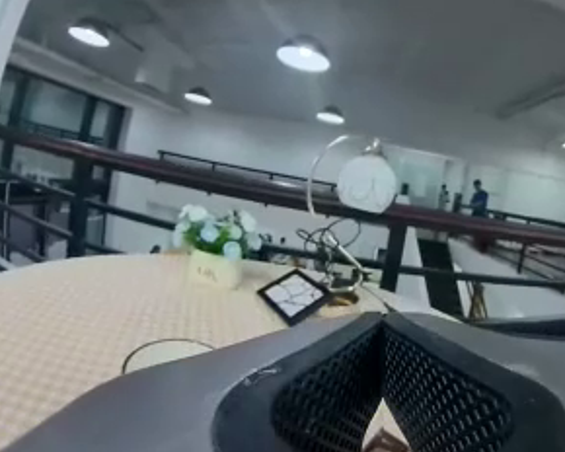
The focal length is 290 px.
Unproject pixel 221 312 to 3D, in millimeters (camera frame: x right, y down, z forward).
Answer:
(-116, 161, 572)

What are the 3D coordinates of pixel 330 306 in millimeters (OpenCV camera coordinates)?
(93, 169, 611)

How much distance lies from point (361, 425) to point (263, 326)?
0.464 m

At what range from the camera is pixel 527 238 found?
841 millimetres

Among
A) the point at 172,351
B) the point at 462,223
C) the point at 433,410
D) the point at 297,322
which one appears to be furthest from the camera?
the point at 462,223

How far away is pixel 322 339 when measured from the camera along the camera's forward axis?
96 mm

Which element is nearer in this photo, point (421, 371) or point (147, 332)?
point (421, 371)

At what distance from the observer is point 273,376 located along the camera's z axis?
0.077 meters

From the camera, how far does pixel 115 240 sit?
18.424 ft

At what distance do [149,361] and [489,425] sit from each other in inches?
17.22

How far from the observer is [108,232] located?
5636mm

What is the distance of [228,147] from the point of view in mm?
5481

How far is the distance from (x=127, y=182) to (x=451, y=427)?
6.405m

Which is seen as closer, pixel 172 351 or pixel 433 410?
pixel 433 410

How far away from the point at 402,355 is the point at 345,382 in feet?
0.069

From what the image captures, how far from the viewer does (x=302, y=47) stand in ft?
7.469

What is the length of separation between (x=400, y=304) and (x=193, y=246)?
19.41 inches

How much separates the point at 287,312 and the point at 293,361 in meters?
0.507

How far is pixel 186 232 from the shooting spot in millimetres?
643

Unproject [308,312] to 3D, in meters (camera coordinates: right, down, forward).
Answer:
(0.045, 0.163, 0.560)

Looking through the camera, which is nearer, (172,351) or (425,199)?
(172,351)

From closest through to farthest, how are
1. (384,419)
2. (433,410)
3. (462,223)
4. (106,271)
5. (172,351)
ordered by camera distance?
(433,410) → (384,419) → (172,351) → (106,271) → (462,223)

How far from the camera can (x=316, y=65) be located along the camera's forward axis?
249.1 cm
